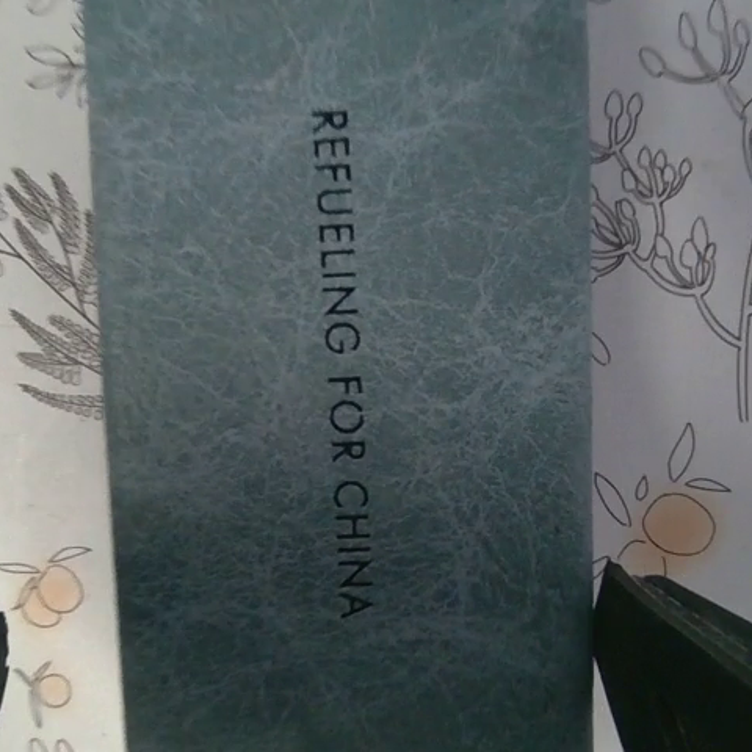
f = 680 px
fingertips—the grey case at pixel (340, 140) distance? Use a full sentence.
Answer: The grey case at pixel (340, 140) sits 6.5 cm from the gripper's fingertips.
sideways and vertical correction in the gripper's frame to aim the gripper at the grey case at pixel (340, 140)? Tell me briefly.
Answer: Move 0.3 cm right and 6.3 cm up.
